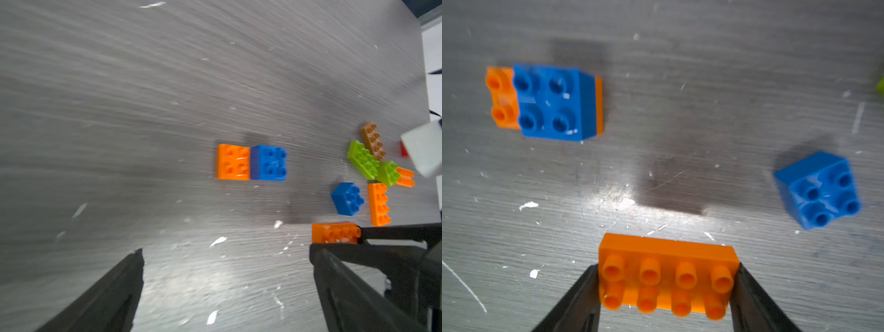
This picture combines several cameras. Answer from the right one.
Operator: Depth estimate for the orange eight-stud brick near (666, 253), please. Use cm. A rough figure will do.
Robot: Roughly 8 centimeters.
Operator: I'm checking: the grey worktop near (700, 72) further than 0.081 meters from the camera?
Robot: Yes.
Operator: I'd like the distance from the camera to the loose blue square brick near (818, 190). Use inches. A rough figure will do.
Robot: Roughly 4 inches.
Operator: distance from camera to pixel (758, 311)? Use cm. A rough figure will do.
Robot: Roughly 6 centimeters.
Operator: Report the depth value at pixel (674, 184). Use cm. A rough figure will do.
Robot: Roughly 13 centimeters.
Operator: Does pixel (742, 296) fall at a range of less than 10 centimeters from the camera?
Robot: Yes.
